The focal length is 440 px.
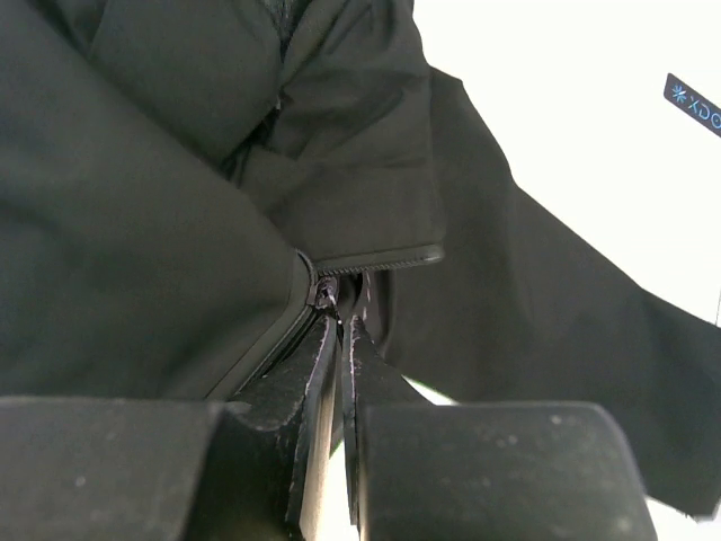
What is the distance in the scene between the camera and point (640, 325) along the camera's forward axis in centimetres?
38.7

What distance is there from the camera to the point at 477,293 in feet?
1.054

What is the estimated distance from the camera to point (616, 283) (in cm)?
38.3

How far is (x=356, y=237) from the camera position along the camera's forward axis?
0.785 feet

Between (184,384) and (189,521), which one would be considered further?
(184,384)

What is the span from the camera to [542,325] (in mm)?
347

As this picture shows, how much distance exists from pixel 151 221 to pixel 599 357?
1.155 ft

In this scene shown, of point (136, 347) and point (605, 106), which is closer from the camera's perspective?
point (136, 347)

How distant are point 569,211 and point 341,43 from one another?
241mm

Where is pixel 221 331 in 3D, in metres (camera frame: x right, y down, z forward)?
(-0.068, 0.027, 0.215)

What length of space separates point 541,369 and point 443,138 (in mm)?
195

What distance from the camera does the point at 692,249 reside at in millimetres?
432

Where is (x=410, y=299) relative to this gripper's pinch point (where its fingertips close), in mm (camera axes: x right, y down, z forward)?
(41, -1, 162)

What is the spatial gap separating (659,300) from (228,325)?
38.5 centimetres

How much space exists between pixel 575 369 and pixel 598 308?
0.188ft

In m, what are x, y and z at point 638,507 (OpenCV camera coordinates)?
(0.019, 0.016, 0.030)

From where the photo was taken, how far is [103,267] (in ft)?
0.655

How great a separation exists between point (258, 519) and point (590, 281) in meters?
0.378

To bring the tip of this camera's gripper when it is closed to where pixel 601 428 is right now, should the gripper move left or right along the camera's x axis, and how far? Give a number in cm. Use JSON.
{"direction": "right", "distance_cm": 2.5}

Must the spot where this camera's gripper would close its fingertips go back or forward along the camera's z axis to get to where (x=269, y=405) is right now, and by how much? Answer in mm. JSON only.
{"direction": "back", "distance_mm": 73}

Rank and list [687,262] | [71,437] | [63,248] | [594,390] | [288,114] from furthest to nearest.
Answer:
[687,262], [594,390], [288,114], [63,248], [71,437]

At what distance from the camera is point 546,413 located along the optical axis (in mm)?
34

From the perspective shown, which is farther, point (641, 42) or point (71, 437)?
point (641, 42)

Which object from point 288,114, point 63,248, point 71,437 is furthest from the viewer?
point 288,114

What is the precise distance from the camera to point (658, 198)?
0.424 meters

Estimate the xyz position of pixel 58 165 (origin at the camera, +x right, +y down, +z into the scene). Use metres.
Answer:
(-0.133, -0.049, 0.191)

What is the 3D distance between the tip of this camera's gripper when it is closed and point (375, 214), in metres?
0.109
